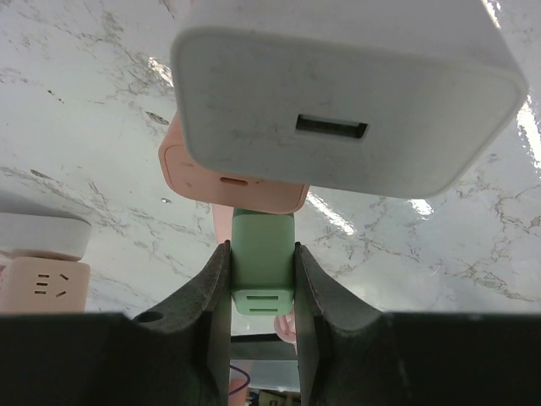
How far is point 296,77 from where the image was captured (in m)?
0.050

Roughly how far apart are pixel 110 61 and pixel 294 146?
0.130 metres

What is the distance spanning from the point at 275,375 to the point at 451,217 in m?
0.783

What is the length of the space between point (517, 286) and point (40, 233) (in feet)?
1.298

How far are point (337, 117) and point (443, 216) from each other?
181 millimetres

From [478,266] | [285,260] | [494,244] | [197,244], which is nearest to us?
[285,260]

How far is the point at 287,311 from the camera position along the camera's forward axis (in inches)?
5.80

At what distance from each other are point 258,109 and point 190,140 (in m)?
0.016

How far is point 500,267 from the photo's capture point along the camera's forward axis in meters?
0.247

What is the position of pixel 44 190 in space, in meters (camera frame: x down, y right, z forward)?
(-0.010, -0.178, 0.259)

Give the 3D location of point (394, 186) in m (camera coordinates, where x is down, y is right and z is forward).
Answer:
(-0.004, 0.026, 0.068)

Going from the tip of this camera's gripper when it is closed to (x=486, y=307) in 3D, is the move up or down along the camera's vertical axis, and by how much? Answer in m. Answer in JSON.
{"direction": "down", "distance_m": 0.078}

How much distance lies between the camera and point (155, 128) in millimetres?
183

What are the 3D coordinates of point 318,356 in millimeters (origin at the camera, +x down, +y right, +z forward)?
(29, 9, 63)

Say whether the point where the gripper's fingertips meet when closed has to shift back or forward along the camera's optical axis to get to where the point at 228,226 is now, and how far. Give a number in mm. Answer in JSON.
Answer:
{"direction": "forward", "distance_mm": 54}

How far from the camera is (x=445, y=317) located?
0.112ft

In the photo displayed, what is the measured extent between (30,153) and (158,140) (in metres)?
0.102

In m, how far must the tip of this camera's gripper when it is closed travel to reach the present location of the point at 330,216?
0.090

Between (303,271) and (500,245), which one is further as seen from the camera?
(500,245)

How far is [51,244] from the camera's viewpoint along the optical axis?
27.1cm

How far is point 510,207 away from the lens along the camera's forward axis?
19.0 cm

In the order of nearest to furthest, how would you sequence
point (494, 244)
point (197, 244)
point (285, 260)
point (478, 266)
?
point (285, 260)
point (494, 244)
point (478, 266)
point (197, 244)

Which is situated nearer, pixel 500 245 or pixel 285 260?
pixel 285 260

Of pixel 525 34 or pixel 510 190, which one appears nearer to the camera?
pixel 525 34

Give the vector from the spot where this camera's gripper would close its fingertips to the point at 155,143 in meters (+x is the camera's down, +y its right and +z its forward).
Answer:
(-0.056, -0.065, 0.044)

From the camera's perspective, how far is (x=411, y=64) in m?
0.046

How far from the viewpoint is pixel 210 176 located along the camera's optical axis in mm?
95
